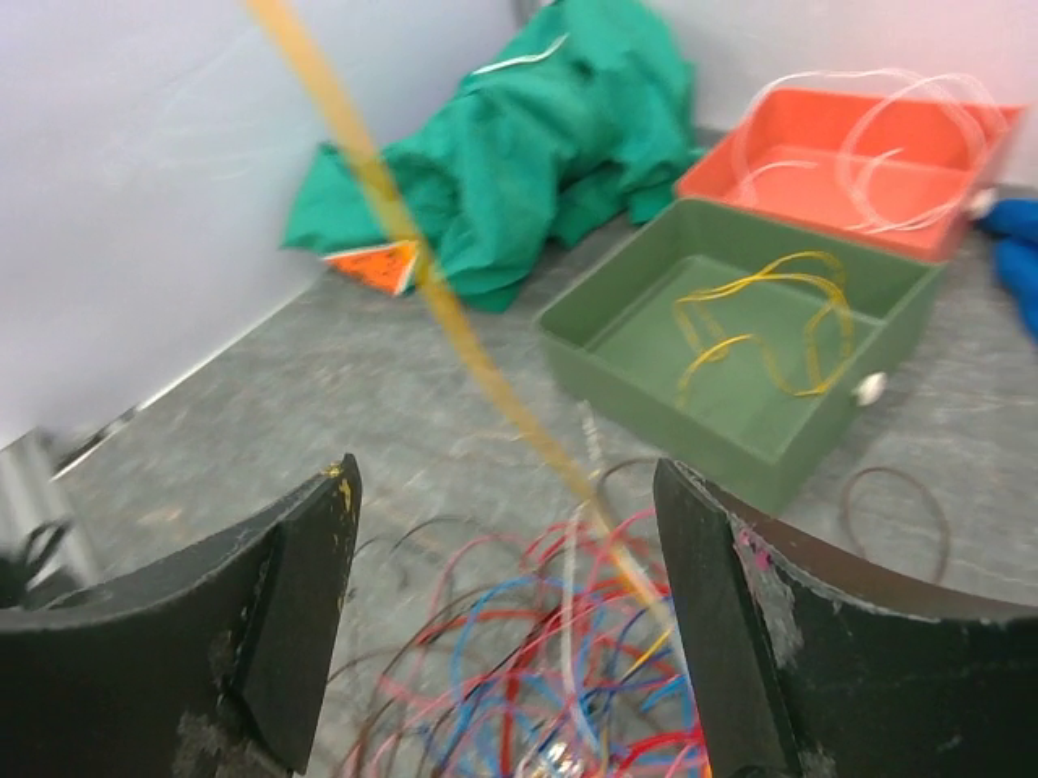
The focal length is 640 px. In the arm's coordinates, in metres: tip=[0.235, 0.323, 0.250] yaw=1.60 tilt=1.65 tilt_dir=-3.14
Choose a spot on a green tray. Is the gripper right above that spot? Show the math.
Green tray: pixel (618, 352)
Where the gripper would land: (624, 758)
Gap right in the picture: about 0.033 m
Gap up in the picture: about 0.278 m
Picture right, in the arm's axes = (cos(yaw), sin(yaw)) = (cos(1.60), sin(1.60)) = (-0.029, 1.000)
Picture up, in the arm's axes = (-sin(yaw), cos(yaw)) = (-1.000, -0.029)
Move = gap right * picture right + gap up * picture up = 0.033 * (-0.029, 1.000) + 0.278 * (-1.000, -0.029) = (-0.279, 0.025) m
Goal = tip + move = (0.235, 0.323) + (-0.279, 0.025) = (-0.044, 0.348) m
Length of the move = sqrt((-0.279)^2 + 0.025^2) = 0.280 m
Lined up (within 0.02 m)? 0.280 >= 0.02, so no
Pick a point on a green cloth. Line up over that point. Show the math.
Green cloth: pixel (563, 141)
Where the gripper would land: (624, 758)
Gap right in the picture: about 0.020 m (measured in the arm's xy plane; from this camera angle, the point appears left of the landing spot)
Gap up in the picture: about 0.425 m
Picture right, in the arm's axes = (cos(yaw), sin(yaw)) = (cos(1.60), sin(1.60)) = (-0.029, 1.000)
Picture up, in the arm's axes = (-sin(yaw), cos(yaw)) = (-1.000, -0.029)
Move = gap right * picture right + gap up * picture up = 0.020 * (-0.029, 1.000) + 0.425 * (-1.000, -0.029) = (-0.426, 0.008) m
Goal = tip + move = (0.235, 0.323) + (-0.426, 0.008) = (-0.191, 0.331) m
Length of the move = sqrt((-0.426)^2 + 0.008^2) = 0.426 m
Lined up before the move (within 0.02 m)? 0.426 >= 0.02, so no
